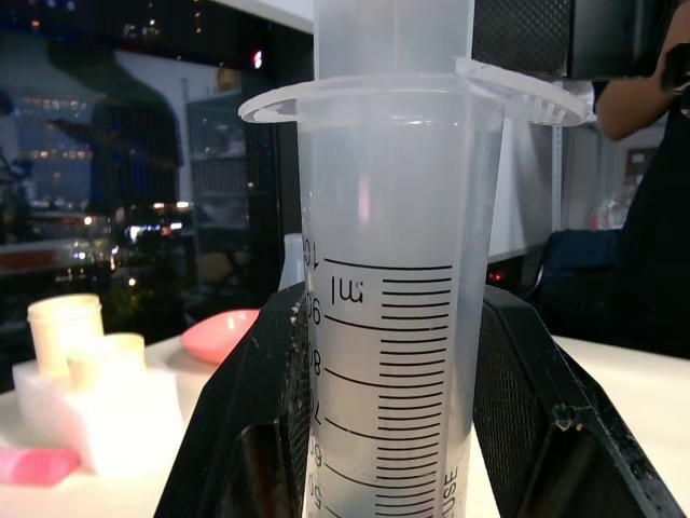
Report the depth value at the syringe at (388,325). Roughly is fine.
7 centimetres
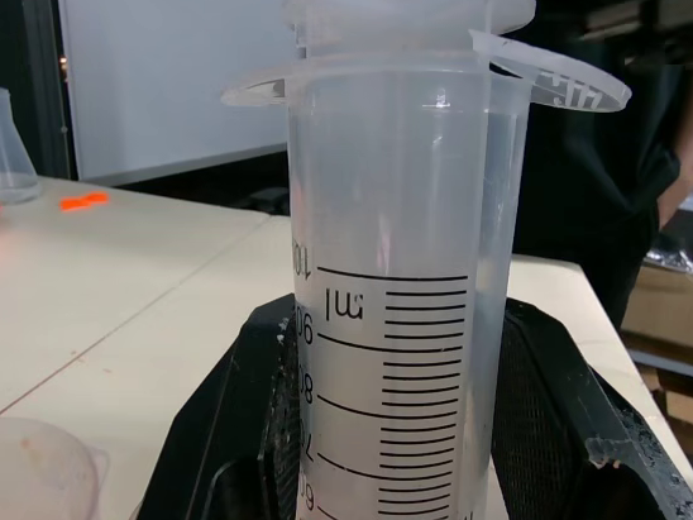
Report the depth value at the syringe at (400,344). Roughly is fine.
7 centimetres
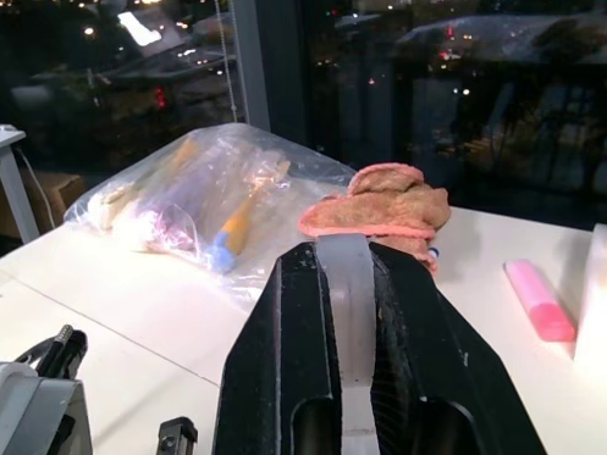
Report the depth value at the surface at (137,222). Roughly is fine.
60 centimetres
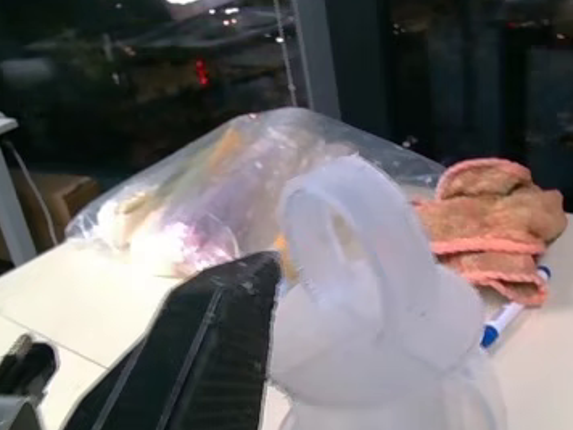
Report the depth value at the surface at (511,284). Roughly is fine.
51 centimetres
